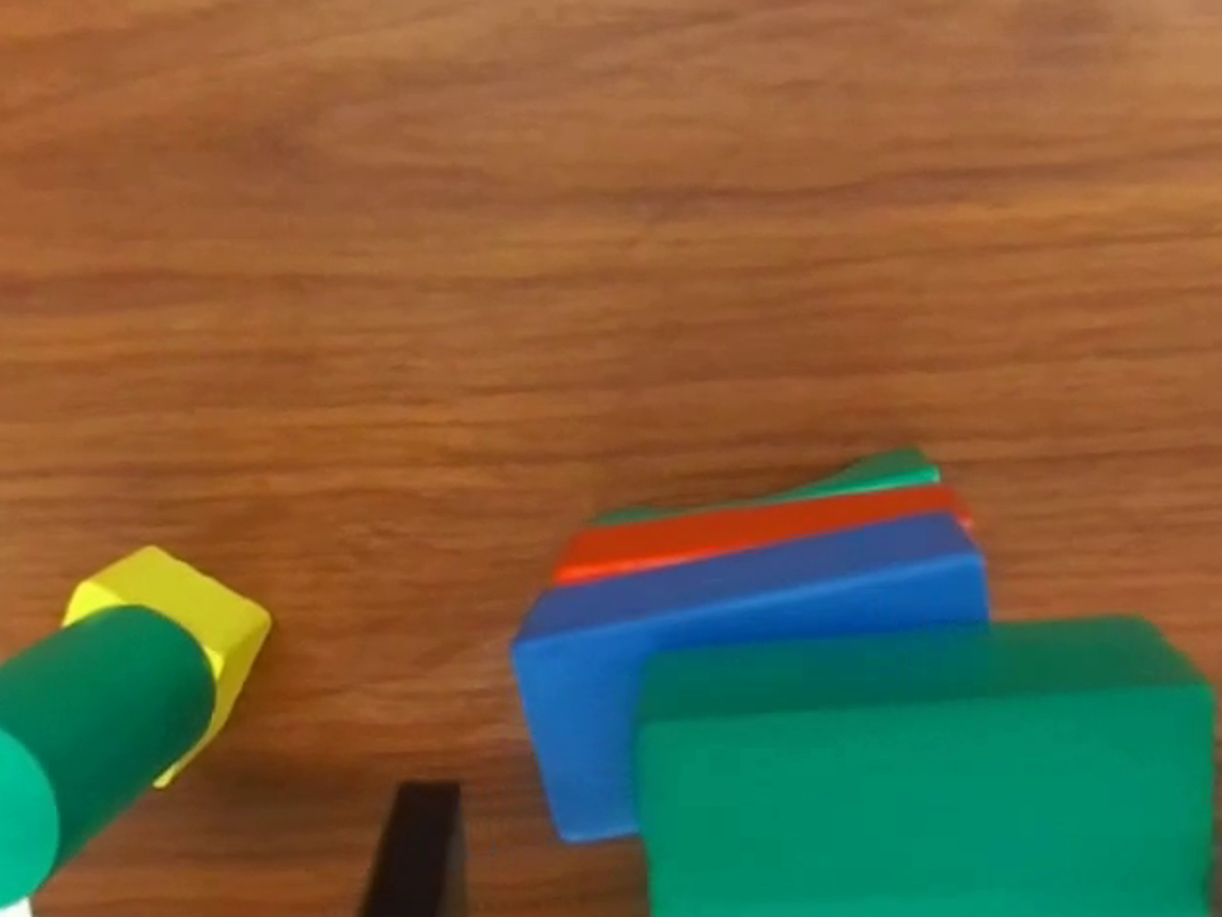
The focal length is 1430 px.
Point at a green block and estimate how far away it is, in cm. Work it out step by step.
Location: (921, 789)
Edges: (640, 801), (1213, 775)
Apparent span = sqrt((1213 - 640)**2 + (801 - 775)**2) = 574 px
Physical span ~ 6.2 cm
Distance = focal length * physical span / apparent span = 1430 * 6.2 / 574 = 15.4 cm
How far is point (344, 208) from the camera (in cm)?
27.2
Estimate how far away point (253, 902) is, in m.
0.321
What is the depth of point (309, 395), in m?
0.284
